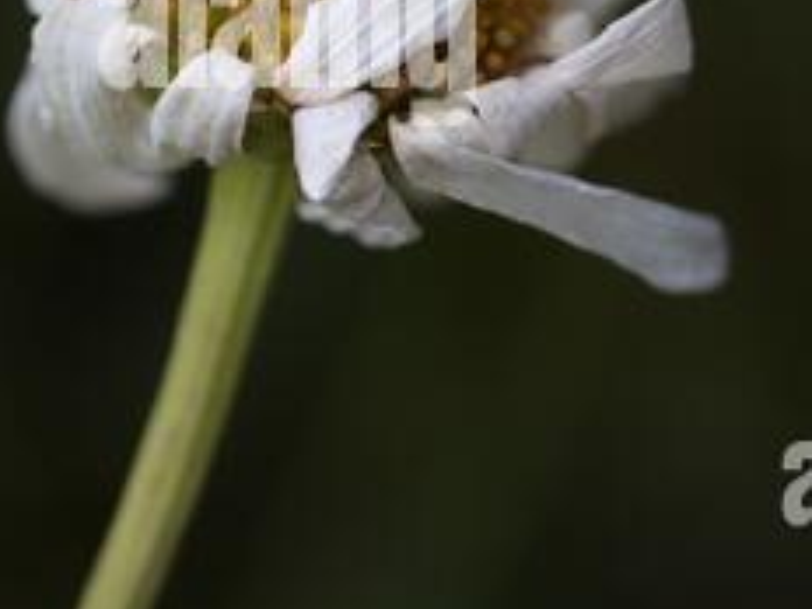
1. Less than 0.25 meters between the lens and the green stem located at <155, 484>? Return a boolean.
true
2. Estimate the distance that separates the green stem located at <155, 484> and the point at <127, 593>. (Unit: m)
about 0.003 meters
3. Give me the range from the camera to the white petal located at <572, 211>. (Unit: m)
about 0.108 meters
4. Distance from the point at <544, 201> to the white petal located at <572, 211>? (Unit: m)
about 0.001 meters
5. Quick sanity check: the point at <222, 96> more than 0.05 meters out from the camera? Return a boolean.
true
